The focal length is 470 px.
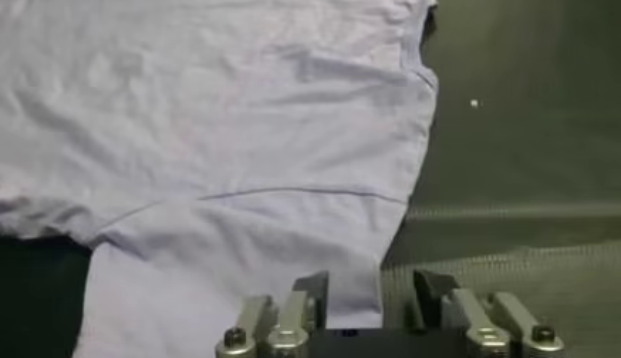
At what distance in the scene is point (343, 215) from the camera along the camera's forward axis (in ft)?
0.932

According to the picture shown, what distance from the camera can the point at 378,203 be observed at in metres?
0.287

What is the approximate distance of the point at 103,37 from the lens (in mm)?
505

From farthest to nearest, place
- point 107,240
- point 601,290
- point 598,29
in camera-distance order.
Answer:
1. point 598,29
2. point 107,240
3. point 601,290

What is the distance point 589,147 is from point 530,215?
73mm

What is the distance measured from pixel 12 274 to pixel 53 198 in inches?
2.11

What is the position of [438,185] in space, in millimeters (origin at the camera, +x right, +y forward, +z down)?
(82, 293, 4)

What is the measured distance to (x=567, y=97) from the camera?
1.069 ft

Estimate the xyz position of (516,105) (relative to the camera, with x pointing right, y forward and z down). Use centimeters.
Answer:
(15.1, 33.0, -5.4)

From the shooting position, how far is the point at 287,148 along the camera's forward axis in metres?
0.337

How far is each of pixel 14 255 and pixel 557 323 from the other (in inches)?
13.00

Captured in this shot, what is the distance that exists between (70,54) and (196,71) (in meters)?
0.153

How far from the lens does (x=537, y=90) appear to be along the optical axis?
33.6 centimetres

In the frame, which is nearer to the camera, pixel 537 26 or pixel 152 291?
pixel 152 291

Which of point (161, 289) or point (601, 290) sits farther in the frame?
point (161, 289)

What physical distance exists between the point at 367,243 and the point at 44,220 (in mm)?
213

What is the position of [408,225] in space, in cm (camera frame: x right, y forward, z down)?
(5.9, 27.8, 2.8)

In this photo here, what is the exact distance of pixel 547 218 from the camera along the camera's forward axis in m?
0.263

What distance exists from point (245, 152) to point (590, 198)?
22.9 cm

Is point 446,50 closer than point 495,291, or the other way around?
point 495,291

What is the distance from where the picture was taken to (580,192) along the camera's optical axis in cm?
27.0

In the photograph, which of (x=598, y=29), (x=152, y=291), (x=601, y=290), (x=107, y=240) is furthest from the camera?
(x=598, y=29)

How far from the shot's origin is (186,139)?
0.365 m
